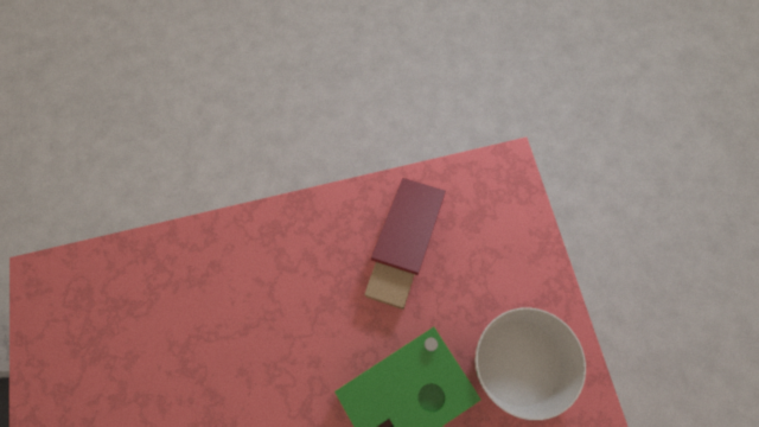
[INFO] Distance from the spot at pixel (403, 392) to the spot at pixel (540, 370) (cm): 23.4
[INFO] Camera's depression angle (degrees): 73
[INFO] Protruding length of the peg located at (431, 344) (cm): 1.6
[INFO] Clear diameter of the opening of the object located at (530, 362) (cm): 15.6
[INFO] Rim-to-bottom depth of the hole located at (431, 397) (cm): 1.9
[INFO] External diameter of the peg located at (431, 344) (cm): 2.0
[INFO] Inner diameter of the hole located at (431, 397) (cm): 4.2
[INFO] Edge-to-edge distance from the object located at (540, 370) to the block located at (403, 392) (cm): 1.2
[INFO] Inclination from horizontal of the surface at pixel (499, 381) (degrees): 0
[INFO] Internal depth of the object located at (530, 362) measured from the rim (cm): 8.6
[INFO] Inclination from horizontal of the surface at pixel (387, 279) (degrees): 0
